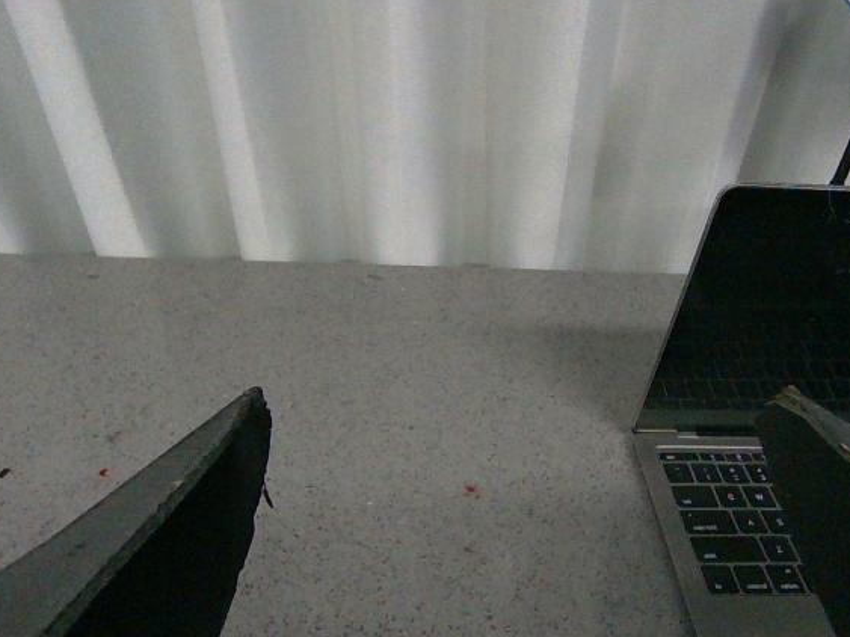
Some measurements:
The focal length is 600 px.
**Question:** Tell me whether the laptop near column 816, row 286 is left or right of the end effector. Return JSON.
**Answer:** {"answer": "right"}

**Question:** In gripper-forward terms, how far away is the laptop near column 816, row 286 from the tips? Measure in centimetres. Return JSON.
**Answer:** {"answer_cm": 21.5}

